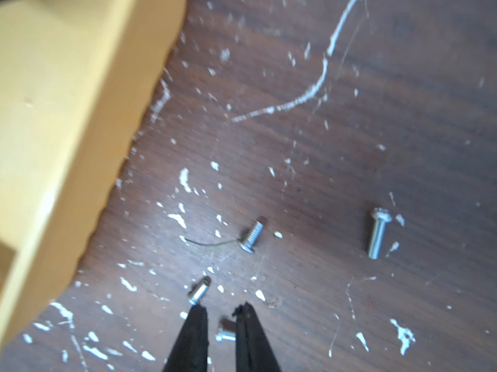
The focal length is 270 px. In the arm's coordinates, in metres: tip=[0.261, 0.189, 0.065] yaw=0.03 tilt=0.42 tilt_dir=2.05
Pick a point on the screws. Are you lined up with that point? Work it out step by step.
Screws: pixel (253, 235)
Spot straight below the gripper: (237, 257)
Error right in the picture ≈ 0.008 m
Error up in the picture ≈ 0.014 m
Picture right, in the arm's axes = (cos(yaw), sin(yaw)) = (cos(0.03), sin(0.03)) = (1.000, 0.030)
Picture up, in the arm's axes = (-sin(yaw), cos(yaw)) = (-0.030, 1.000)
Move = error right · picture right + error up · picture up = 0.008 · (1.000, 0.030) + 0.014 · (-0.030, 1.000) = (0.008, 0.014) m
Target = tip + move = (0.261, 0.189) + (0.008, 0.014) = (0.269, 0.203) m
Distance to move = √(0.008² + 0.014²) = 0.016 m
Lined up (within 0.02 m)? 0.016 < 0.02, so yes
